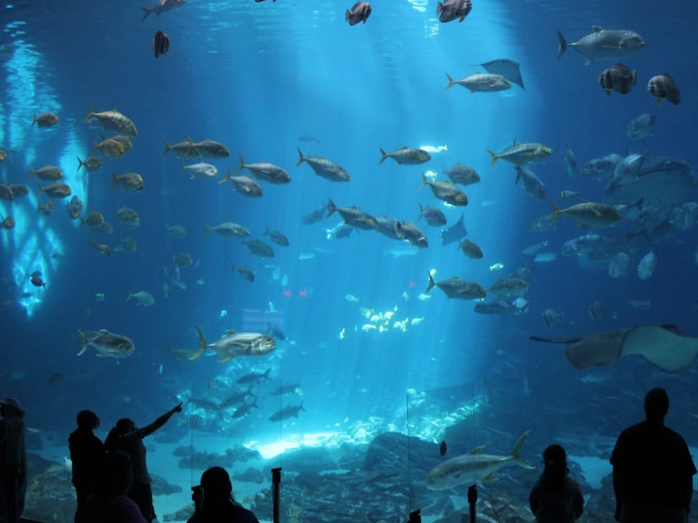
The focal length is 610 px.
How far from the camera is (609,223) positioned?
8.98 m

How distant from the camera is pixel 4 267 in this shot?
45917mm

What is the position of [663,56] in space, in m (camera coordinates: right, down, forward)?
(14.73, -9.61, 27.76)

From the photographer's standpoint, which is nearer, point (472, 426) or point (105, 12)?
point (472, 426)

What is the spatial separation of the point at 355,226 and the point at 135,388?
18968mm

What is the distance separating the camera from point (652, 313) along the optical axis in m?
56.9

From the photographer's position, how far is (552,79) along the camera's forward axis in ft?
122

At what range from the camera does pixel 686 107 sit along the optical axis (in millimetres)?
43123

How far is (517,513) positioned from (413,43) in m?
24.0

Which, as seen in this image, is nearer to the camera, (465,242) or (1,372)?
(465,242)

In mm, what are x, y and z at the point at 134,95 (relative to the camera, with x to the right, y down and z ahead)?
(-9783, -7637, 29446)

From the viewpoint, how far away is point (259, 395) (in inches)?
677

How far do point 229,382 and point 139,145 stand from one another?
17.1 metres

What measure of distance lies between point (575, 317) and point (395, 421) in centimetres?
2764

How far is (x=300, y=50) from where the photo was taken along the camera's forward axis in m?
29.1

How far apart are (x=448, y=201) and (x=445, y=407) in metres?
5.08

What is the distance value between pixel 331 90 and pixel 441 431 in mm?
32197

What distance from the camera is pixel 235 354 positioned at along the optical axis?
9.79m

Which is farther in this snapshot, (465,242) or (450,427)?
(465,242)

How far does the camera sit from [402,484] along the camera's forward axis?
11.3 metres

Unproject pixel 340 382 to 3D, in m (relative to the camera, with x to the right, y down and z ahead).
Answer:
(-0.51, 7.86, 39.56)

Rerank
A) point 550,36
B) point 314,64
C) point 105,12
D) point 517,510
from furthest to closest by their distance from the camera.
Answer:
point 314,64 > point 550,36 > point 105,12 > point 517,510

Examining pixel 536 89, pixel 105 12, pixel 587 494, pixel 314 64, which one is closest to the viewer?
pixel 587 494
